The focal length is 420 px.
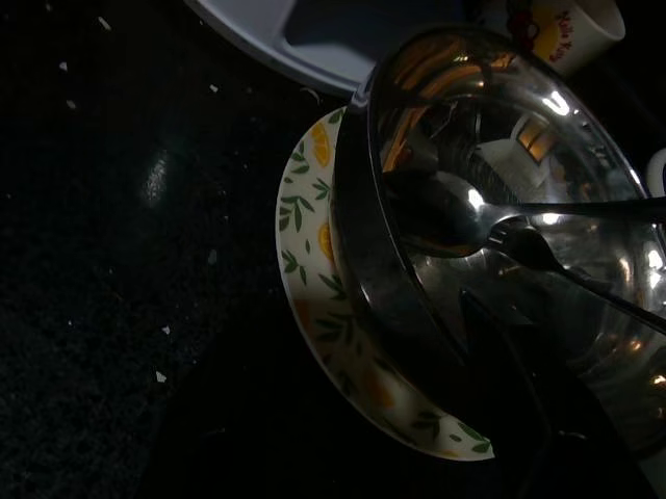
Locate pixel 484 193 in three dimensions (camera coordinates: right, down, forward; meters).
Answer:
(0.066, -0.020, 0.184)

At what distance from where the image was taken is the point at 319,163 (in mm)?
198

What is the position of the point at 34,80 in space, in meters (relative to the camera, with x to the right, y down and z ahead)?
(-0.112, -0.059, 0.156)

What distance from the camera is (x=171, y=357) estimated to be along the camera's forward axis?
0.139 metres

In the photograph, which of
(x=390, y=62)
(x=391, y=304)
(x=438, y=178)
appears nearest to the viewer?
(x=391, y=304)

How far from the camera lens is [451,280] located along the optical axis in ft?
0.570

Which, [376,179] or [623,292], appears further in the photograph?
[623,292]

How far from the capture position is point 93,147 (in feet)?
0.512

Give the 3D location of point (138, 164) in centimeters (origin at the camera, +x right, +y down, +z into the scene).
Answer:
(-7.6, -2.9, 16.2)

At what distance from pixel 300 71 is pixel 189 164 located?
0.078 metres

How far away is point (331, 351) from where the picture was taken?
16.0 centimetres

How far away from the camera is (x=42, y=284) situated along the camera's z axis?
0.130 m

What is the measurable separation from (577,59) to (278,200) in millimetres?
235

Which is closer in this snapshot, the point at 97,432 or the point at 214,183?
the point at 97,432

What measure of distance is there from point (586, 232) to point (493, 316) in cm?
11.8

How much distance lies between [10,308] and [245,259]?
76 millimetres

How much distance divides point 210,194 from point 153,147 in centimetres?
2.9

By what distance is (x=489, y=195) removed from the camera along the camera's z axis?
18.5 centimetres

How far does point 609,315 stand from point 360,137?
0.135m

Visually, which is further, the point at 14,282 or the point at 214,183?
the point at 214,183

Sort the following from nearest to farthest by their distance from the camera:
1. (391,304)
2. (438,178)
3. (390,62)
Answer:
(391,304) → (390,62) → (438,178)

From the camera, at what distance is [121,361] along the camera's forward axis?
0.430 feet

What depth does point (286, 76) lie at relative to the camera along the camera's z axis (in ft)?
0.709
